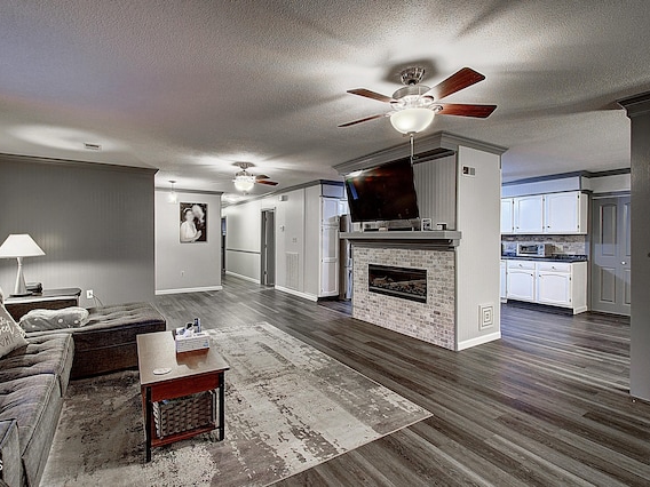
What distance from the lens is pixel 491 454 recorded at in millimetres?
2164

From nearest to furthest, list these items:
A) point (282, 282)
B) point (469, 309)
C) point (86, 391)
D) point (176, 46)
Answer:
point (176, 46) → point (86, 391) → point (469, 309) → point (282, 282)

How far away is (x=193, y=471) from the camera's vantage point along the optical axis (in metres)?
1.92

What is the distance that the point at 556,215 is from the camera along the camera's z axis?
252 inches

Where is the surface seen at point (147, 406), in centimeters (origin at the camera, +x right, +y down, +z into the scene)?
(-102, 93, 194)

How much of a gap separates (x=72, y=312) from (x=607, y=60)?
4.64 metres

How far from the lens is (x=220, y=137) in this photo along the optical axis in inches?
152

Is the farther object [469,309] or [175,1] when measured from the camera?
[469,309]

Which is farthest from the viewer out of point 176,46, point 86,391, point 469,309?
point 469,309

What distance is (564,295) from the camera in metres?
6.06

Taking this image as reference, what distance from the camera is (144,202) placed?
5.72 meters

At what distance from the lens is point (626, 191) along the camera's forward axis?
5.97 meters

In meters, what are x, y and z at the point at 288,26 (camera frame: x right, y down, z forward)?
(-0.20, -1.17, 1.86)

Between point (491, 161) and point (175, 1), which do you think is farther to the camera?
point (491, 161)

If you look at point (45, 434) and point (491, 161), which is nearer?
point (45, 434)

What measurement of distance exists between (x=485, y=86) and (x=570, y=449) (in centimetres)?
252

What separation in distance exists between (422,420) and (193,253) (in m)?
6.67

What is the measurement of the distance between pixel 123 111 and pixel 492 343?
4.77m

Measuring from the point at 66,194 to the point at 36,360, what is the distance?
3748 millimetres

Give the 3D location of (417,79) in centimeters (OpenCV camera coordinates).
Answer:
(64, -114, 245)

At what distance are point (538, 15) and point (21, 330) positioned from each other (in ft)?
13.3

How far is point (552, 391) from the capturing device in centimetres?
308

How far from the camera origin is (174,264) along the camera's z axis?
7.73m
